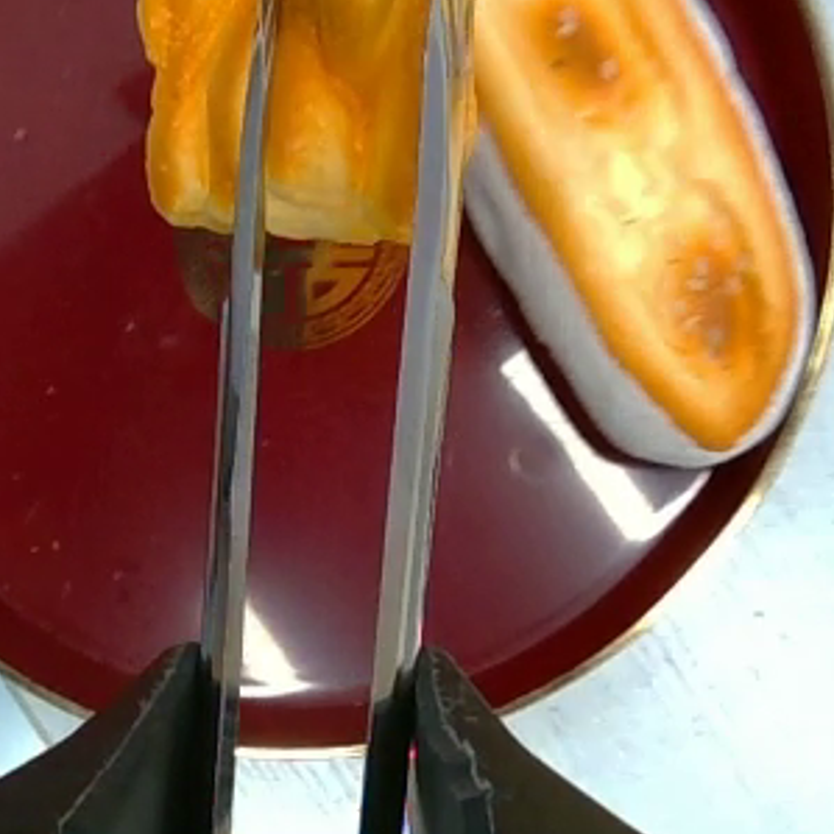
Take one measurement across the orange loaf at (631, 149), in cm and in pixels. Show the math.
Actual size ~ 7.4 cm
Edge pixels: (477, 227), (746, 93)
Size in pixels = sqrt((746 - 477)**2 + (227 - 93)**2) = 301 px
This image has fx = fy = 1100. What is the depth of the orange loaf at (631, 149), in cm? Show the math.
Depth = focal length * actual size / size in pixels = 1100 * 7.4 / 301 = 27.0 cm
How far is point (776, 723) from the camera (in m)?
0.32
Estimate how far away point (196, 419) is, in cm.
32.6
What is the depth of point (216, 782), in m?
0.14
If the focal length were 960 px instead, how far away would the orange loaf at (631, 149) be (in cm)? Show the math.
Depth = focal length * actual size / size in pixels = 960 * 7.4 / 301 = 23.6 cm
